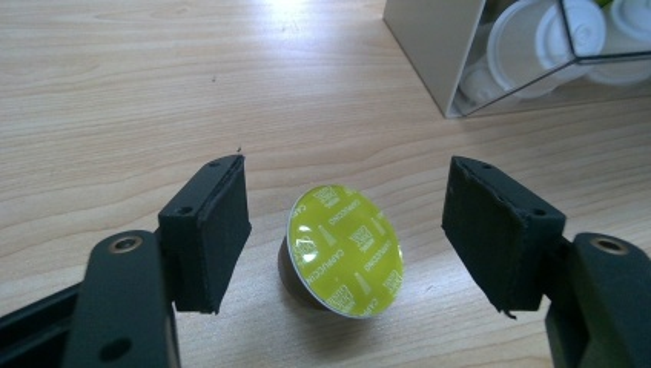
> Work out how far the round green-topped coffee pod located at (343, 250) is from the camera's viewpoint. A rough figure will do.
approximately 13 cm
> Work out how far point (639, 201) is from the camera's viewpoint. A rough figure will do.
approximately 20 cm
> Work out how far point (442, 129) is from the camera's viewpoint. A rough figure will do.
approximately 22 cm
> Work out how far point (462, 290) is from the camera's viewpoint. A rough figure will do.
approximately 16 cm
> Work out how far point (95, 120) is from the camera's viewpoint. A rough figure will do.
approximately 19 cm
> Work out how far point (624, 166) is from the camera's viewpoint. A rough figure will do.
approximately 22 cm
> how far apart the round green-topped coffee pod located at (343, 250) and point (462, 290)
A rough figure will do.
approximately 7 cm
> depth of point (614, 29)
A rough figure will do.
approximately 19 cm
